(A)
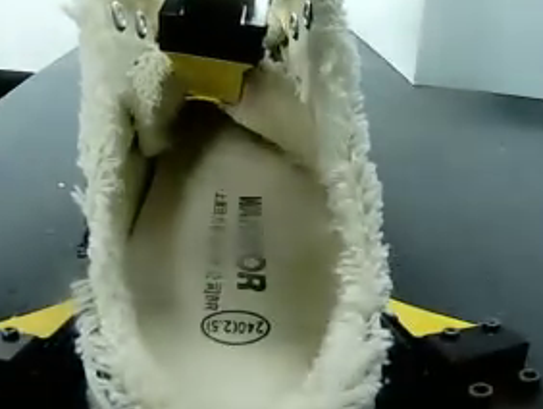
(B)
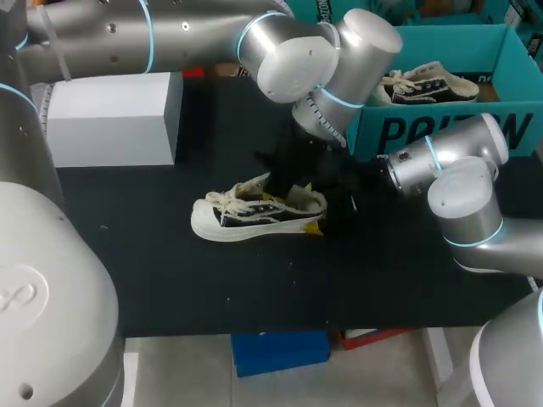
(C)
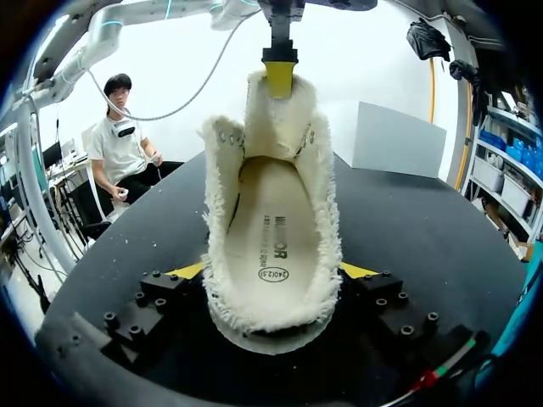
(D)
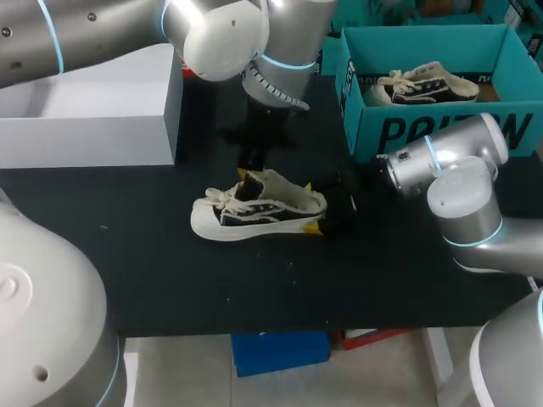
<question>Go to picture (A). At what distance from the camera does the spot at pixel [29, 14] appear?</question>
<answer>around 1266 millimeters</answer>
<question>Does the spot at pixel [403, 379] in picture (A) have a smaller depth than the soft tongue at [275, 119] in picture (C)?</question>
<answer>yes</answer>
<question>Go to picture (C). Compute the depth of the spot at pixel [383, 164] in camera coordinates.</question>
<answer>around 331 millimeters</answer>
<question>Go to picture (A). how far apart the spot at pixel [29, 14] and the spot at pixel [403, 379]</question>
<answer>around 1719 millimeters</answer>
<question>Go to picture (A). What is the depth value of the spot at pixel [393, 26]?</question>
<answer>around 379 millimeters</answer>
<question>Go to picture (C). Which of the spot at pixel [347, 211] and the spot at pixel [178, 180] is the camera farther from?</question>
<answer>the spot at pixel [178, 180]</answer>
